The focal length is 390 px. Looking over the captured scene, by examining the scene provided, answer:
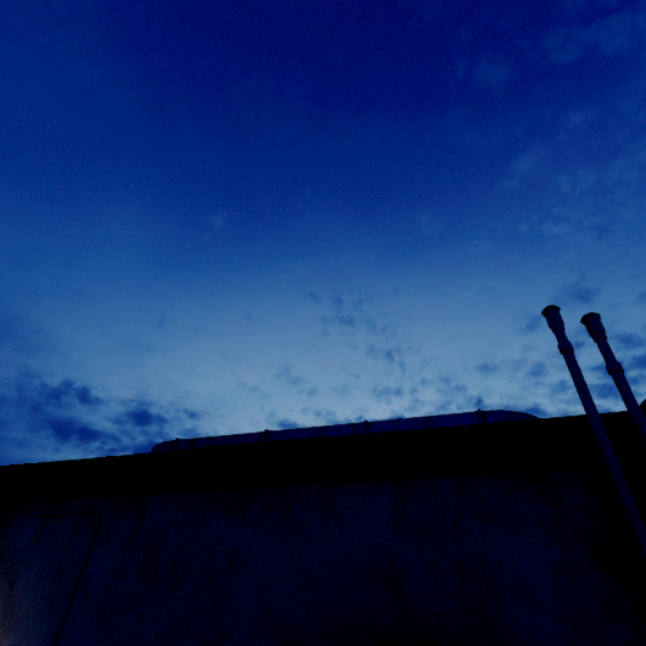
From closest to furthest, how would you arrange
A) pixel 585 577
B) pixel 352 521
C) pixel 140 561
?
1. pixel 585 577
2. pixel 352 521
3. pixel 140 561

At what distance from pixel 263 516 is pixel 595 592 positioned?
5.63ft

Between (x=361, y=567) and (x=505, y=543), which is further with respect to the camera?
(x=361, y=567)

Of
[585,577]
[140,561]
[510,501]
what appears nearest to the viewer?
[585,577]

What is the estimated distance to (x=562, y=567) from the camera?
70.6 inches

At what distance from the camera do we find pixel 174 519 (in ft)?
8.32

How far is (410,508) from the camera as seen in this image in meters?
2.15

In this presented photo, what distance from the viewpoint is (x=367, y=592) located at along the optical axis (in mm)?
1979

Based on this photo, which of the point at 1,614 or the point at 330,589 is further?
the point at 1,614

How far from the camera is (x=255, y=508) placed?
2415 millimetres

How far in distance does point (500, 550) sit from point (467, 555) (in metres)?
0.16

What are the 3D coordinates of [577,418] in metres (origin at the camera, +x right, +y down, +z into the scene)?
(1.39, 0.54, 2.07)

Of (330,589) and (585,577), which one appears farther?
(330,589)

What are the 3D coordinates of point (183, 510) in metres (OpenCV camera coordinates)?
(-0.89, 1.23, 2.56)

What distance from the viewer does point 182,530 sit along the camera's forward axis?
8.13 ft

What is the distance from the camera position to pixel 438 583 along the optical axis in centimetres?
191

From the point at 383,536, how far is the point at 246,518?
84cm

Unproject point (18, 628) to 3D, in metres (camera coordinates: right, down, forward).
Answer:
(-1.83, 1.87, 2.43)

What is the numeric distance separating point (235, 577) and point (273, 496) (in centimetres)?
45

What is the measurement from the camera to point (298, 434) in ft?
12.2

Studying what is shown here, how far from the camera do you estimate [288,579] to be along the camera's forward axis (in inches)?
83.8

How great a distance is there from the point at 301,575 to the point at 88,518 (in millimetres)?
1609

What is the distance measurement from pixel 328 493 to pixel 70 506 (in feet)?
6.28
